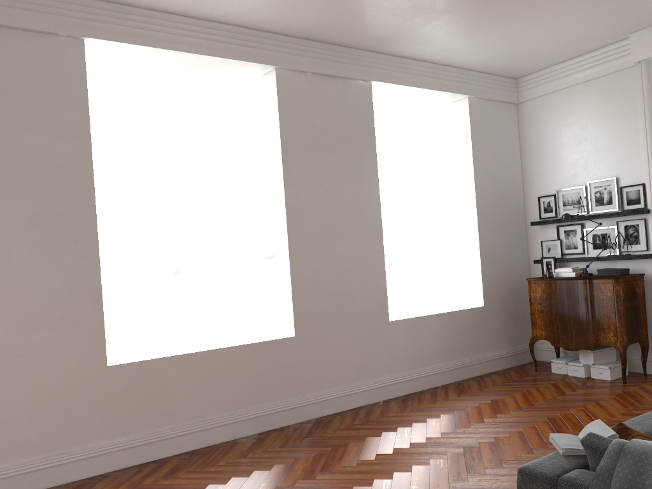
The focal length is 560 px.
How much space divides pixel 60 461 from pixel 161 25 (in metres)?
3.84

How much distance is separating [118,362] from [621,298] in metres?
5.34

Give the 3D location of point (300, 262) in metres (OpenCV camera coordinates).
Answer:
(-0.27, 0.05, 5.88)

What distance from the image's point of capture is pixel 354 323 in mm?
6241

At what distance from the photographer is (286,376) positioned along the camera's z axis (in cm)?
573

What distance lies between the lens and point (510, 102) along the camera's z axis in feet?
26.0

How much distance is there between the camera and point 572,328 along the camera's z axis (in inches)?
266

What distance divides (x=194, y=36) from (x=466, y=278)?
459cm

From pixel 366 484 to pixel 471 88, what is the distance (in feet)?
17.6

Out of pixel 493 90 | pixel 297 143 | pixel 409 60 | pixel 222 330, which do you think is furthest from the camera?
pixel 222 330

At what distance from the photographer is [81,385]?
4.64 metres

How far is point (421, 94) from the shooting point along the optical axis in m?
7.20

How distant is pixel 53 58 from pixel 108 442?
10.5 feet

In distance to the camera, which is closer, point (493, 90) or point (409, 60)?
point (409, 60)

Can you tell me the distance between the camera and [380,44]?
6.30 meters

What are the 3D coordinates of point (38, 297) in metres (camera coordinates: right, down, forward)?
(-2.29, 0.33, 4.50)

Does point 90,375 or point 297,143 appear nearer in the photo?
point 90,375

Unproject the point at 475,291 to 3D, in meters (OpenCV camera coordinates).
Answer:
(2.00, 0.47, 7.55)

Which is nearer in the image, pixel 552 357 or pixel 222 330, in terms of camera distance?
pixel 552 357

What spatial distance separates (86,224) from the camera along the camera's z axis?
186 inches

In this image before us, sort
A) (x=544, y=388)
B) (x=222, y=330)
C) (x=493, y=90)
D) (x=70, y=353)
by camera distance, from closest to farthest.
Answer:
(x=70, y=353) < (x=544, y=388) < (x=493, y=90) < (x=222, y=330)

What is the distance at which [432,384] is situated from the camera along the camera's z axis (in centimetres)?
684

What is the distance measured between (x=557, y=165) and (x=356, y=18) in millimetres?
3613
